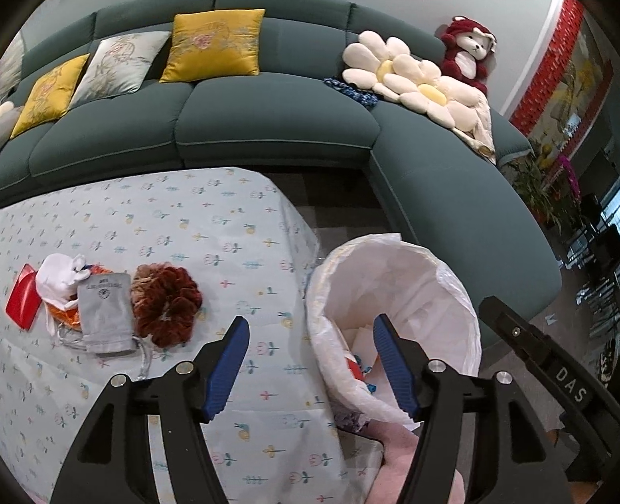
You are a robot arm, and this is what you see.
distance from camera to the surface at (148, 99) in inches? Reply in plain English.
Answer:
About 24.0in from the camera.
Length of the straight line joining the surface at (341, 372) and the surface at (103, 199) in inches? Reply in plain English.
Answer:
I'd say 17.5in.
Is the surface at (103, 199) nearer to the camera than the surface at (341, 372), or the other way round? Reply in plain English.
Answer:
The closer one is the surface at (341, 372).
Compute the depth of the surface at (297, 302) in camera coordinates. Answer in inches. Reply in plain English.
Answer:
Looks like 11.2in.
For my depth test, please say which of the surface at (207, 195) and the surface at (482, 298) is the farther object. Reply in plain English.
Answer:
The surface at (482, 298).
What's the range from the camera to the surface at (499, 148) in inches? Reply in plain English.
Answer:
The surface at (499, 148) sits about 36.6in away.
